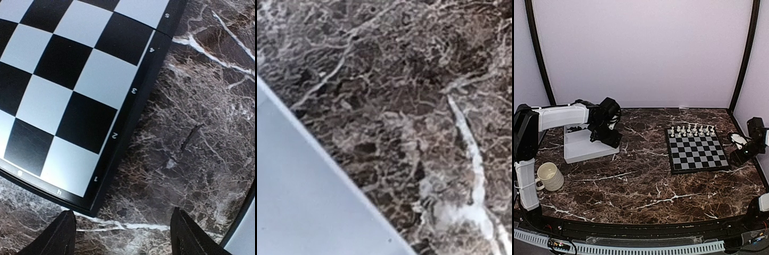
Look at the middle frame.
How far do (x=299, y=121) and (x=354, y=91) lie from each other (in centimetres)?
2.4

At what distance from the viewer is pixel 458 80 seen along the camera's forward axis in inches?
6.08

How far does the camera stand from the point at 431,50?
0.155 m

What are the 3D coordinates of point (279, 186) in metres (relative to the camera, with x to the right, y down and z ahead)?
(-0.041, 0.023, 0.148)

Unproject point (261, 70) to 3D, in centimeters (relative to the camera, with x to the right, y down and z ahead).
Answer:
(-4.9, -2.4, 15.1)

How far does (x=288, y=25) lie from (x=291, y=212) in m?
0.075

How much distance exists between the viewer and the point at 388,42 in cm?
15.4

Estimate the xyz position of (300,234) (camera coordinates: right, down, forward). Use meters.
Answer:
(-0.032, 0.042, 0.146)

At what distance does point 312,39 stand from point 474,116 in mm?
71

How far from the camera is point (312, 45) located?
153mm

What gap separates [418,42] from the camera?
155 mm

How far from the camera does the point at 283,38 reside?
6.02 inches

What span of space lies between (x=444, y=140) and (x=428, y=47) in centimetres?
3.8

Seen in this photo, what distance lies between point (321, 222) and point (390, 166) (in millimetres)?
35

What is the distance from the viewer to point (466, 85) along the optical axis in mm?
154

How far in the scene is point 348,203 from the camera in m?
0.148

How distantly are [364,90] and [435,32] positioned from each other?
0.123ft

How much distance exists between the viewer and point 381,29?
0.155 meters
